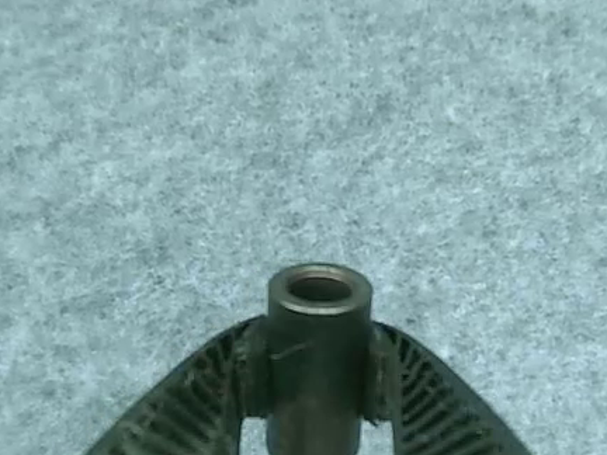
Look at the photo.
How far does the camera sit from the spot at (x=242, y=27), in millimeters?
The camera is 165 millimeters from the spot at (x=242, y=27).
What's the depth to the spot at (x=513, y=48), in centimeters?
Close to 16.0 centimeters.
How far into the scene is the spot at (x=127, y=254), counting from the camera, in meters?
That's 0.168 meters.
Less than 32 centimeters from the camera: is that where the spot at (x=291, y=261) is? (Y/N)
Y
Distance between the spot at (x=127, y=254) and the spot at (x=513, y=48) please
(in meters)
I get 0.113 meters.
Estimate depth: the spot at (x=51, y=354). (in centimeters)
Depth: 17.0 centimeters.
